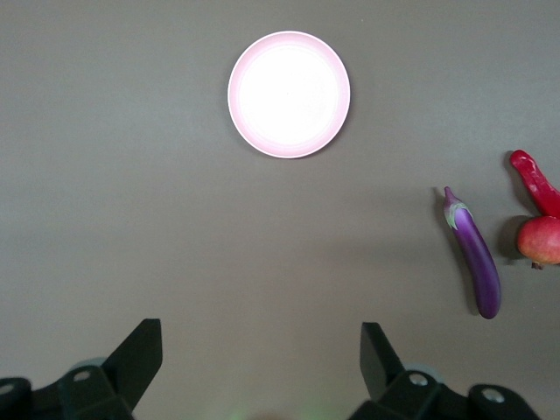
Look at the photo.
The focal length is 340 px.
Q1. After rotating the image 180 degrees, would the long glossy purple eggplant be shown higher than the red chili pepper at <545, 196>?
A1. yes

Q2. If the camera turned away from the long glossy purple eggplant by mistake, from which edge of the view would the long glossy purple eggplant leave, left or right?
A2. right

